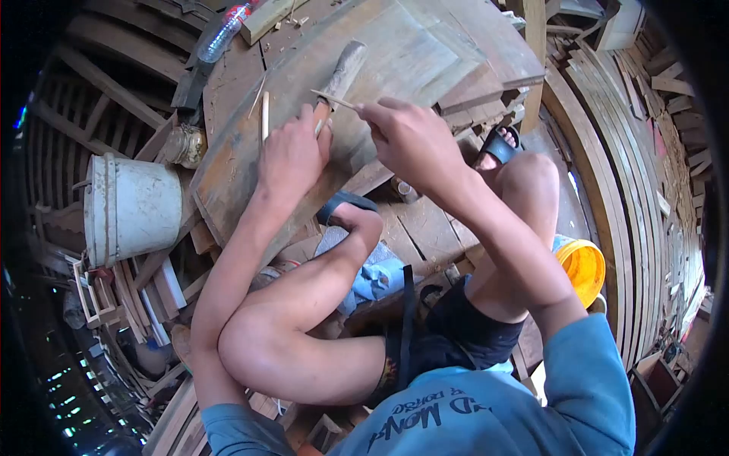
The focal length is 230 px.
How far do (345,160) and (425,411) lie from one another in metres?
0.329

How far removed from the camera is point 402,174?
223 millimetres

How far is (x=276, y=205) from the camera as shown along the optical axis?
0.247 metres

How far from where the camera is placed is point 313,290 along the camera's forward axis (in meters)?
0.325

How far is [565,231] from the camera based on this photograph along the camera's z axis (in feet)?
2.564

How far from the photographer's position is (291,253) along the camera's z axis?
1110 millimetres

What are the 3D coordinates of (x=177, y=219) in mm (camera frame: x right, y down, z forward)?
(-508, -39, 497)

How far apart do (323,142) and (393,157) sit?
0.106 m

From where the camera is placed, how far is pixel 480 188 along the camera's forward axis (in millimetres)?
211

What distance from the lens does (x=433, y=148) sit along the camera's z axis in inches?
7.85

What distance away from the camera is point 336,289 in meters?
0.365

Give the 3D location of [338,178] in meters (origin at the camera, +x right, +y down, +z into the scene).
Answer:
(-0.033, -0.077, 0.321)

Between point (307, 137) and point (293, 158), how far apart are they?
0.031 m

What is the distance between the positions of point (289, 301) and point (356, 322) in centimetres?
31.5

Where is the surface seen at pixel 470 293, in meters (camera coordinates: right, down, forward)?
(0.191, 0.105, 0.368)

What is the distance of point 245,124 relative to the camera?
1.134 feet

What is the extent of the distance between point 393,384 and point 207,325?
34.2 centimetres

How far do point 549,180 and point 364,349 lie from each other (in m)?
0.382
